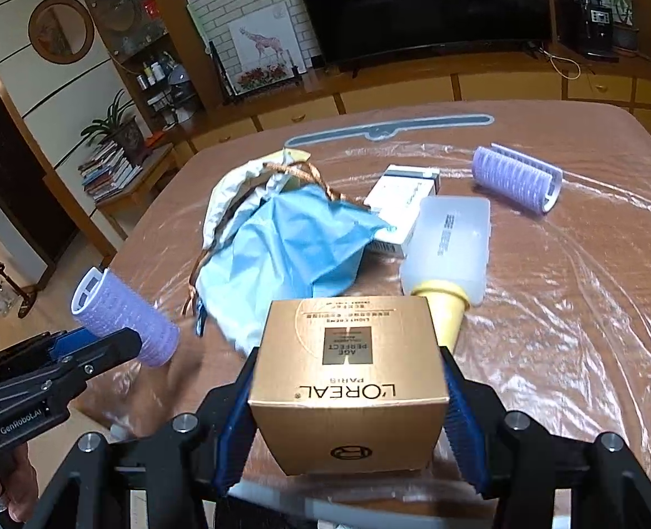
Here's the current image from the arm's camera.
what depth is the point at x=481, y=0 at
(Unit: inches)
45.0
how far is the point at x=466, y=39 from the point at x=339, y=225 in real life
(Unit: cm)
169.1
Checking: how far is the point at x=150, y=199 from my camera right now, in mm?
1674
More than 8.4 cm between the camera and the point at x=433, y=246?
Yep.
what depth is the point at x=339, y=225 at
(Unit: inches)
8.5
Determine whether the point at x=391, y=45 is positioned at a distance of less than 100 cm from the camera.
Nope.
